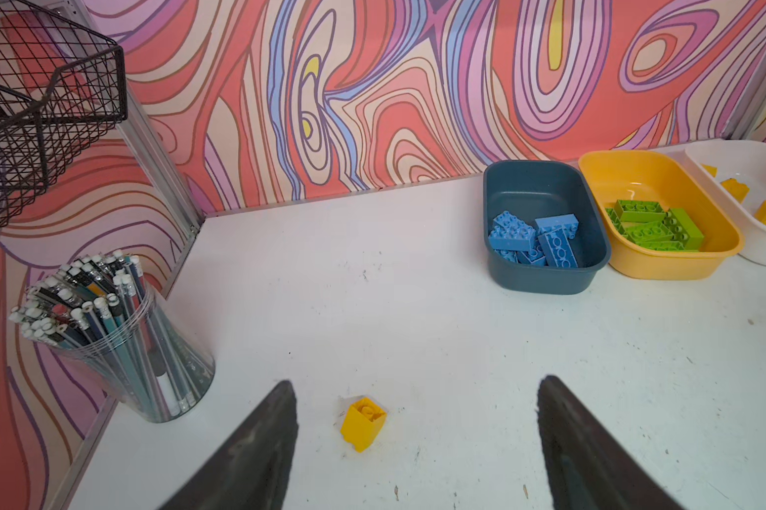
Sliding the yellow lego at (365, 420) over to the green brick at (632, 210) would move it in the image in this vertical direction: up.
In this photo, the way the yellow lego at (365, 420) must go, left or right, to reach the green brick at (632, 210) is right.
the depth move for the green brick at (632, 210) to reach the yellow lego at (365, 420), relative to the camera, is closer
